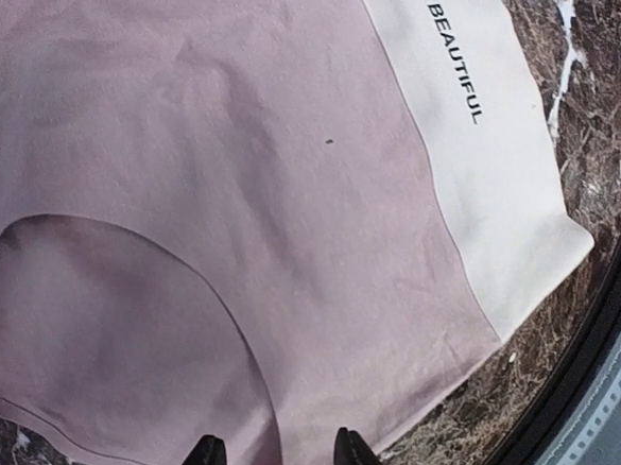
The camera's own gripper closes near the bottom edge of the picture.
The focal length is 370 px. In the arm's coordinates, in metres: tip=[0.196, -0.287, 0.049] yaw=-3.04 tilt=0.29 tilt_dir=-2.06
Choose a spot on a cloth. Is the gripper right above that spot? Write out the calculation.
Cloth: at (254, 223)
Spot straight below the gripper: (263, 385)
Error right in the picture ~ -0.001 m
Error up in the picture ~ 0.059 m
Picture right, in the arm's axes = (cos(yaw), sin(yaw)) = (cos(-3.04), sin(-3.04)) = (-0.995, -0.101)
Picture up, in the arm's axes = (-sin(yaw), cos(yaw)) = (0.101, -0.995)
Move = error right * picture right + error up * picture up = -0.001 * (-0.995, -0.101) + 0.059 * (0.101, -0.995) = (0.007, -0.059) m
New position = tip + move = (0.196, -0.287) + (0.007, -0.059) = (0.203, -0.346) m
Length of the move = sqrt(0.007**2 + (-0.059)**2) = 0.059 m
Lined up (within 0.02 m)? 0.059 >= 0.02, so no
